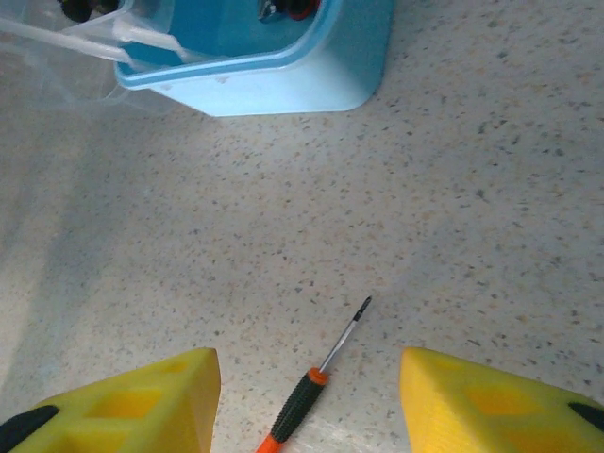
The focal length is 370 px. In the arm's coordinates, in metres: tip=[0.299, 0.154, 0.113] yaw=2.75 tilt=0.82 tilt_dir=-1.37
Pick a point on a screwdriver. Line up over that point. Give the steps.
Screwdriver: pixel (307, 392)
Where the gripper would land: (417, 334)
Error right in the image ≈ -0.057 m
Error up in the image ≈ -0.030 m
Image right, in the arm's axes = (cos(yaw), sin(yaw)) = (cos(2.75), sin(2.75)) = (-0.924, 0.382)
Image up, in the arm's axes = (-sin(yaw), cos(yaw)) = (-0.382, -0.924)
Move = error right × image right + error up × image up = -0.057 × (-0.924, 0.382) + (-0.030) × (-0.382, -0.924) = (0.064, 0.006) m
New position = tip + move = (0.299, 0.154) + (0.064, 0.006) = (0.363, 0.160) m
Length of the move = √(0.064² + 0.006²) = 0.064 m
Already lined up (within 0.02 m)? 0.064 ≥ 0.02, so no
